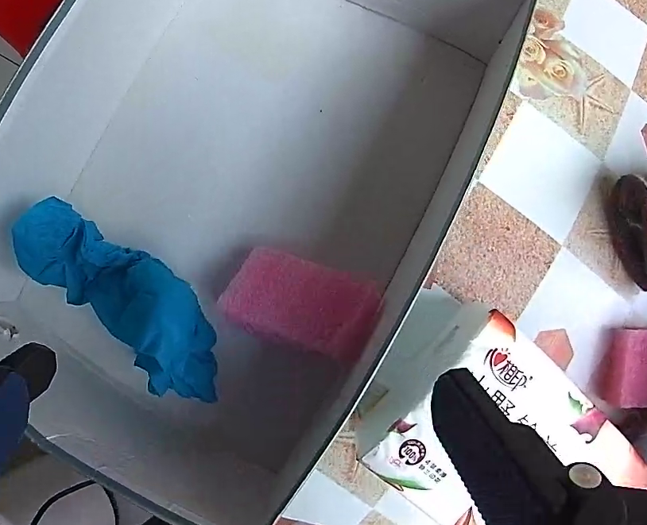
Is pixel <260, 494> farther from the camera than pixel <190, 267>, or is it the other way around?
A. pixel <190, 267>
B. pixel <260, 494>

A. pixel <190, 267>

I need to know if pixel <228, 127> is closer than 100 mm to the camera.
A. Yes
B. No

B. No

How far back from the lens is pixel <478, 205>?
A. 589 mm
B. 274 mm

B. 274 mm

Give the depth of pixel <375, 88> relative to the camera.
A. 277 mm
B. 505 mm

A. 277 mm

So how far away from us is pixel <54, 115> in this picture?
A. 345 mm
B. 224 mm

B. 224 mm

